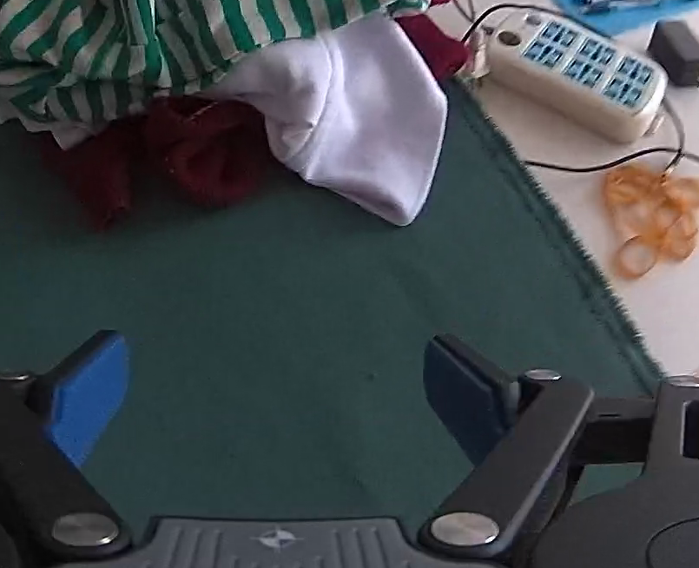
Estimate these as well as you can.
Between the point at (323,251) and the point at (281,481), the nearer to the camera turns out to be the point at (281,481).
From the viewpoint of this photo, the point at (611,417) is 3.4 inches away.
Taking depth into account, the point at (9,459) and the point at (143,163) are 14.0 inches apart.
The camera is separated from the point at (9,459) by 2.6 inches.
The point at (95,40) lies at roughly 11.2 inches from the camera.
The estimated depth of the point at (143,163) from the camera is 15.6 inches.
